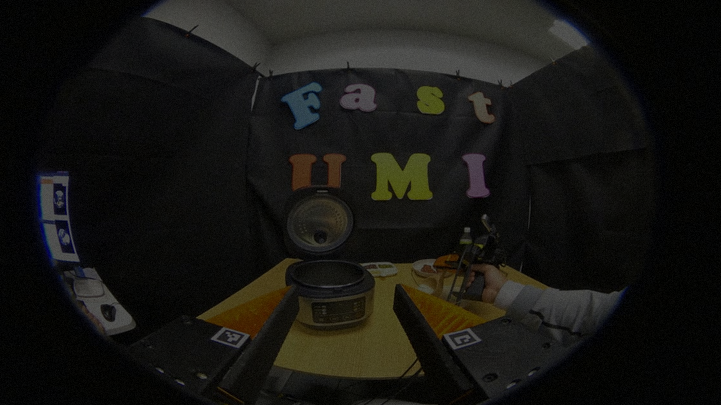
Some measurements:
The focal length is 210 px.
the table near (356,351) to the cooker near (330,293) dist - 6.5 inches
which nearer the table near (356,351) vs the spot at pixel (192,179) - The table near (356,351)
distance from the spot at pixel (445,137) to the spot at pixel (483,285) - 39.4 inches
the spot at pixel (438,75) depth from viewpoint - 42.1 inches
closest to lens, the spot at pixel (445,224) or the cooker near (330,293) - The cooker near (330,293)
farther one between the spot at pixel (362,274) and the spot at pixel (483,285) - The spot at pixel (362,274)
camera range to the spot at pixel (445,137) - 42.8 inches
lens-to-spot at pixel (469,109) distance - 42.0 inches
